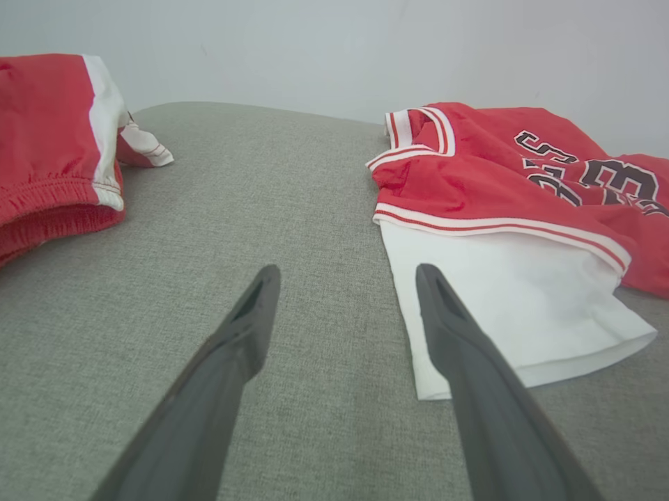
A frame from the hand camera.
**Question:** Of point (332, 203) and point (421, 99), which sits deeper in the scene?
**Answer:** Point (421, 99), by depth.

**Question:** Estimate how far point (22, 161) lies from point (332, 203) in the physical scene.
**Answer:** Somewhere around 18.9 cm.

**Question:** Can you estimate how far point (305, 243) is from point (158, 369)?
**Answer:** I'd say 11.1 cm.

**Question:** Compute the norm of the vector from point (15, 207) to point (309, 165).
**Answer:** They're about 20.2 cm apart.

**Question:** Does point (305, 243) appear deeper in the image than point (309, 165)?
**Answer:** No.

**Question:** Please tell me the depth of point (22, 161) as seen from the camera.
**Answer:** Point (22, 161) sits about 18.6 cm away.

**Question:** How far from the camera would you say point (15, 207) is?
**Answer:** It's about 17.3 cm away.

